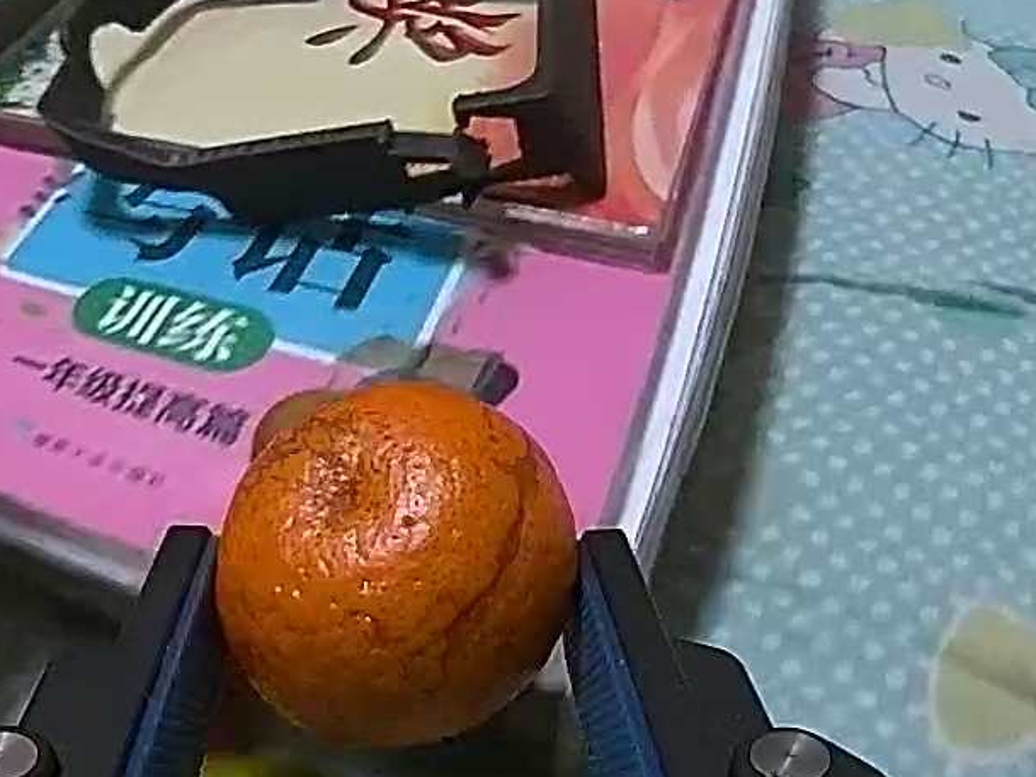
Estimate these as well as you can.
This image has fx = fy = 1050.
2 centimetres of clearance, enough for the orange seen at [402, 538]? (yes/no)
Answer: no
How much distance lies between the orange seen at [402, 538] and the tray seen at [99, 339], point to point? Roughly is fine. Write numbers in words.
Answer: fifteen centimetres
